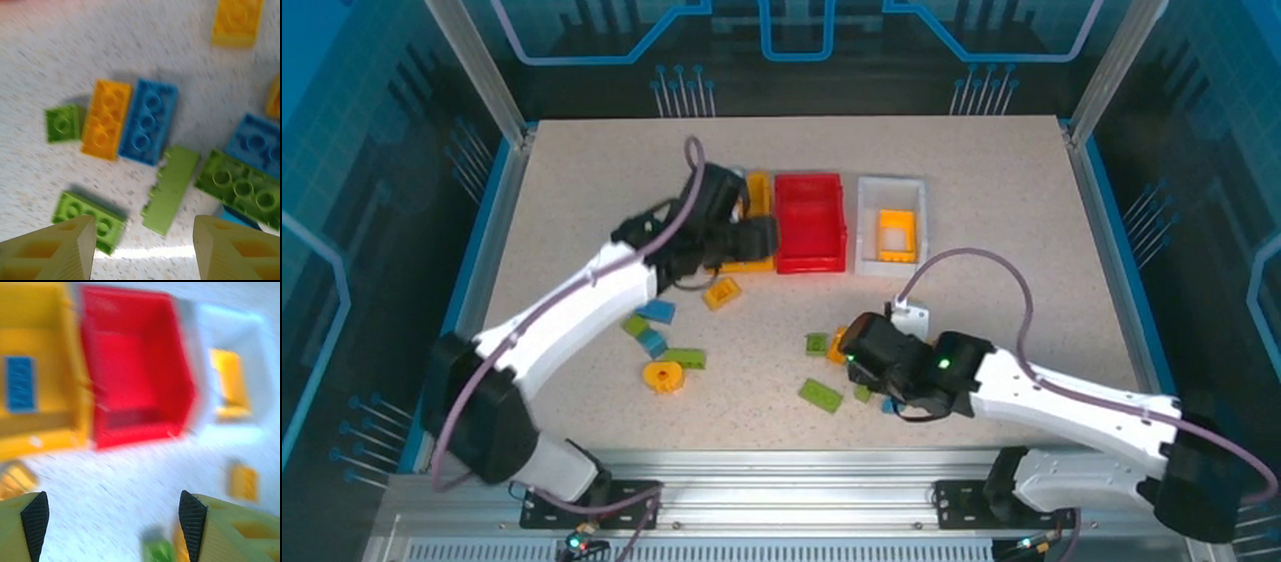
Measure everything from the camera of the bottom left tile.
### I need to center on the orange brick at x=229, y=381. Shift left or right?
right

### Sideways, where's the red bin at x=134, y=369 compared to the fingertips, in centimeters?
right by 2.8 centimeters

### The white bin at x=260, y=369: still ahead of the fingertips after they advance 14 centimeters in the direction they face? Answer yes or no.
yes

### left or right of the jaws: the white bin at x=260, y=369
right

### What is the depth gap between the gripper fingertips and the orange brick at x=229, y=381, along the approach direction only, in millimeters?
around 287 millimeters

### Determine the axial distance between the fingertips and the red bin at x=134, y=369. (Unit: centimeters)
around 26.0 centimeters

